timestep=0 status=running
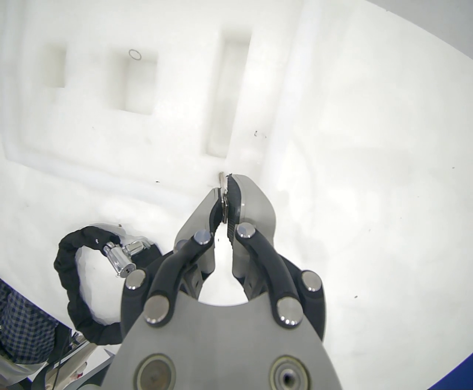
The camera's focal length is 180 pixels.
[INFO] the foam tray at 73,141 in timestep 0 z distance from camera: 180 millimetres
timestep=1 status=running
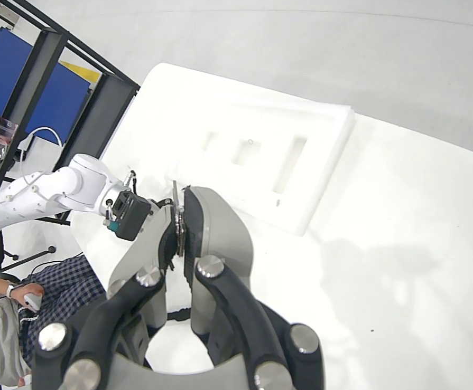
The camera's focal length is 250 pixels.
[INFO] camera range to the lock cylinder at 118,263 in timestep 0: 193 millimetres
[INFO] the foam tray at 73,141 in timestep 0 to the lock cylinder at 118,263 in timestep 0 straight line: 141 millimetres
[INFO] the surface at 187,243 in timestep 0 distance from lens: 82 millimetres
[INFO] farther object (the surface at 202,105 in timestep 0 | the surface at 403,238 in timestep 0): the surface at 403,238 in timestep 0
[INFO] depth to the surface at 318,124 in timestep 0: 165 millimetres
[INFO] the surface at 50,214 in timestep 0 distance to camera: 248 millimetres
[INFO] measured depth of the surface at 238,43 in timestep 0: 134 millimetres
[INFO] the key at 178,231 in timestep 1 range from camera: 109 millimetres
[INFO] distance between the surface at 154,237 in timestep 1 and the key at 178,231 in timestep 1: 13 millimetres
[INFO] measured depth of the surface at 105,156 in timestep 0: 178 millimetres
